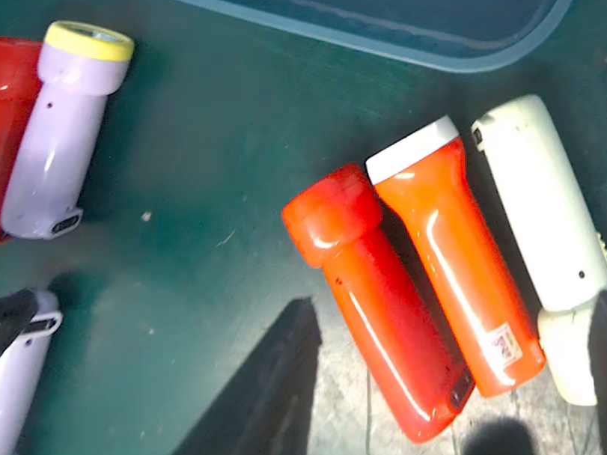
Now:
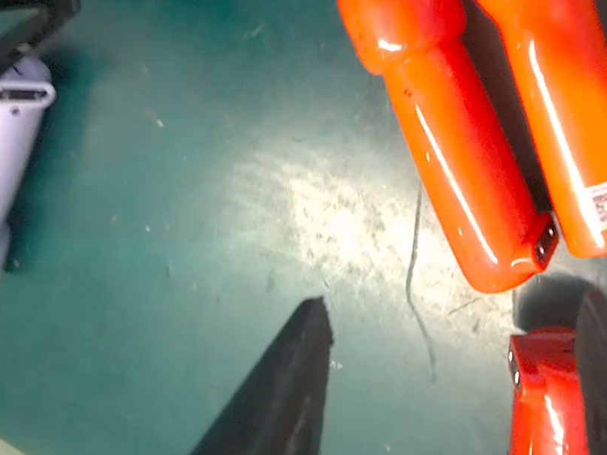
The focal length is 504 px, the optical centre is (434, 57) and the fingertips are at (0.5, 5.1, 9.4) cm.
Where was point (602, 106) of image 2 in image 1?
[486, 269]
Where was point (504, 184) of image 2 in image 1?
[423, 345]
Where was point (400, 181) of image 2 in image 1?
[351, 352]
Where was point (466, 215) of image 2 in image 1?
[395, 377]
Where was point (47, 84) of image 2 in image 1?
[56, 312]
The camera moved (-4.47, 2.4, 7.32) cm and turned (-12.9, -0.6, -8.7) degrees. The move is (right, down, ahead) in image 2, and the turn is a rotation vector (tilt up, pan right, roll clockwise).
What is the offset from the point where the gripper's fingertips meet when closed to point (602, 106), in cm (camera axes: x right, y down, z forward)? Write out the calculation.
Match in image 1: (486, 269)
Lens distortion: small
With the camera's turn undone = (486, 269) rotated by (12.9, 0.6, 8.7) degrees = (465, 151)
Disparity in x = 465 - 602 = -137 px
Pixels from centre = 465 - 434 = 31 px
Depth = (focal length · move right - pixels from centre · move ahead) / disparity = (504 · (-4.47) - 31 · 7.32) / (-137) = (-2252.88 - 226.92) / (-137) = -2479.8 / (-137) = 18.1 cm
Right of the camera = (x - centre x) · depth / focal length = (602 - 434) · 18.1 / 504 = 6.0 cm
Down from the camera = (y - centre y) · depth / focal length = (106 - 57) · 18.1 / 504 = 1.8 cm
From the fingertips = (right, down, depth) - fingertips = (6.0, 1.8, 18.1) - (0.5, 5.1, 9.4) = (5.5, -3.3, 8.7) cm
Between the fingers? no
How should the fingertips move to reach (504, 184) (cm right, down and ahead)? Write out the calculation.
Match in image 1: (423, 345)
Lens distortion: small
With the camera's turn undone = (423, 345) rotated by (12.9, 0.6, 8.7) degrees = (398, 206)
Disparity in x = 398 - 504 = -106 px
Pixels from centre = 398 - 434 = -36 px
Depth = (focal length · move right - pixels from centre · move ahead) / disparity = (504 · (-4.47) - (-36) · 7.32) / (-106) = (-2252.88 - (-263.52)) / (-106) = -1989.36 / (-106) = 18.8 cm
Right of the camera ≈ 2.6 cm
Down from the camera ≈ 4.4 cm
From the fingertips = (right, down, depth) - fingertips = (2.6, 4.4, 18.8) - (0.5, 5.1, 9.4) = (2.1, -0.7, 9.4) cm
Between the fingers? no
